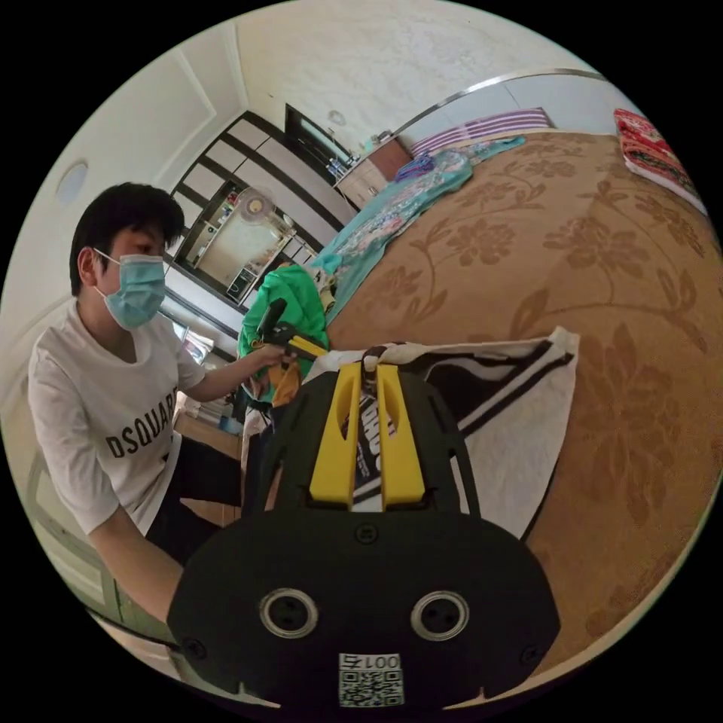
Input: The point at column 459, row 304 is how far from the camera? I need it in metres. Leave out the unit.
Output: 0.380
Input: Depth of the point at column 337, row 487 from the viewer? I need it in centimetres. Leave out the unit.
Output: 6.1
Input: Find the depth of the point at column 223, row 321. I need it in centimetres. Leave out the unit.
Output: 367.9
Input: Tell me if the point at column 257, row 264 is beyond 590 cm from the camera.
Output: No.
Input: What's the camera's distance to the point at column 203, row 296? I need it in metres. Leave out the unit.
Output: 3.281
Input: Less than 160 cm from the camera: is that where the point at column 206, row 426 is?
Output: No.
